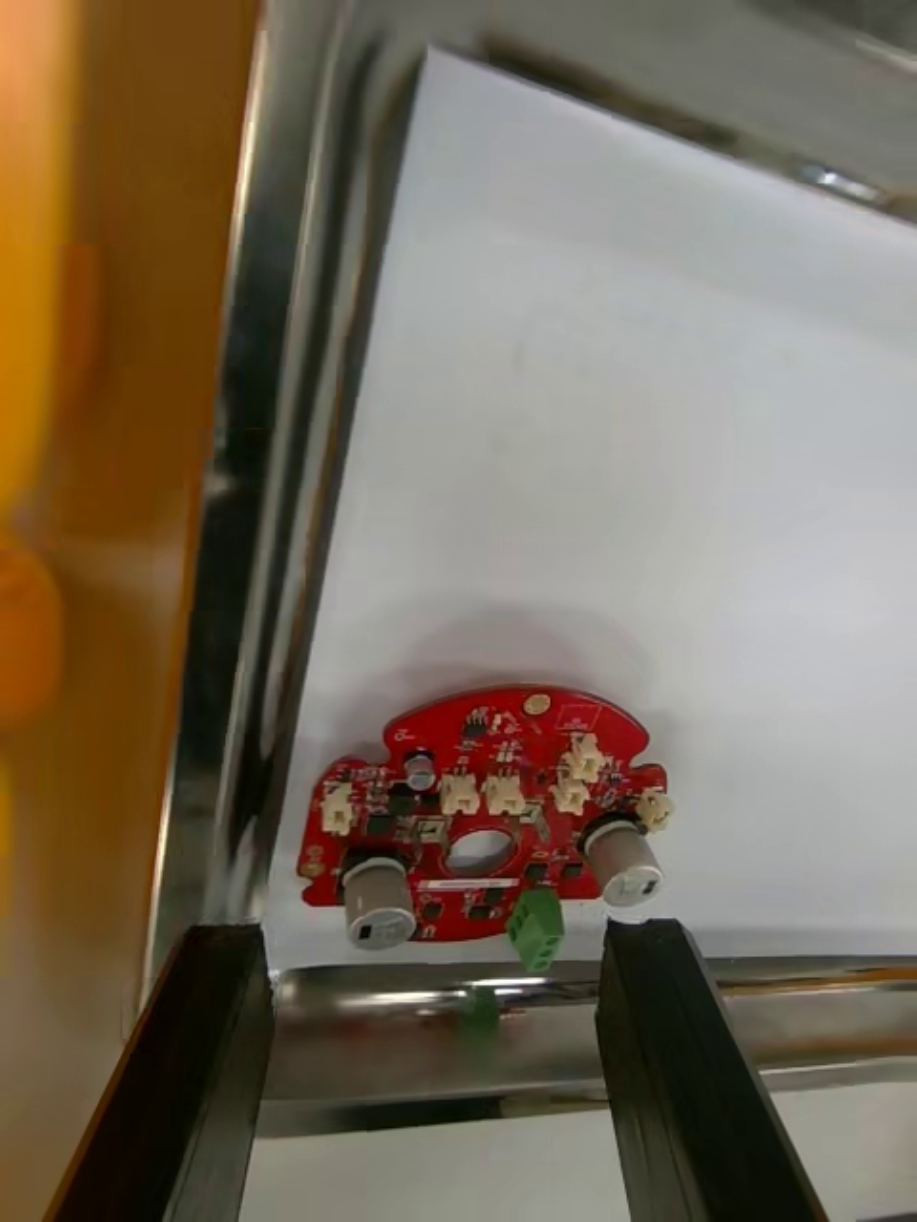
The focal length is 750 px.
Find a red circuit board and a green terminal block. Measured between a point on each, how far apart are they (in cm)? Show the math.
Red circuit board: at (533, 736), depth ≈ 17.4 cm
Green terminal block: at (535, 927), depth ≈ 19.9 cm
Gap in the image plane ≈ 5.6 cm
Depth gap = 19.9 − 17.4 = 2.5 cm
Distance = √(gap in the image plane² + depth gap²) = √(5.6² + 2.5²) = 6.1 cm
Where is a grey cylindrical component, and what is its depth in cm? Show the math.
Position in the image: (377, 902)
Opposite edges: (368, 859), (385, 947)
Size in pixels = √((385 − 368)² + (947 − 859)²) = 90 px
Physical size ≈ 2.1 cm
Distance = focal length × physical size ÷ size in pixels = 750 × 2.1 ÷ 90 = 17.5 cm
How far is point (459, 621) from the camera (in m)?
0.17
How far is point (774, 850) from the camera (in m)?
0.23
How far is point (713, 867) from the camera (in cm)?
22.2
